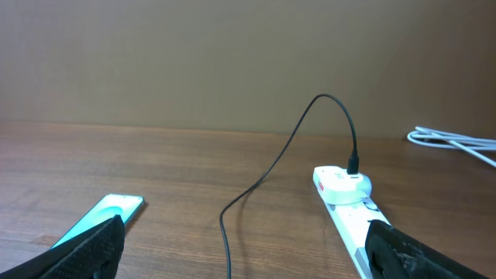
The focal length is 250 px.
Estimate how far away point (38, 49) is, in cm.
62.5
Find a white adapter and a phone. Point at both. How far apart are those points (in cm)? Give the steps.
White adapter: at (343, 188), depth ≈ 34.5 cm
Phone: at (122, 204), depth ≈ 37.6 cm
Offset across the image ≈ 32.1 cm
Depth offset = 37.6 - 34.5 = 3.1 cm
Straight-line distance = sqrt(offset across the image^2 + depth offset^2) = sqrt(32.1^2 + 3.1^2) = 32.2 cm
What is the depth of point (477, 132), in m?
0.590
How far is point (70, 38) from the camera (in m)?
0.603
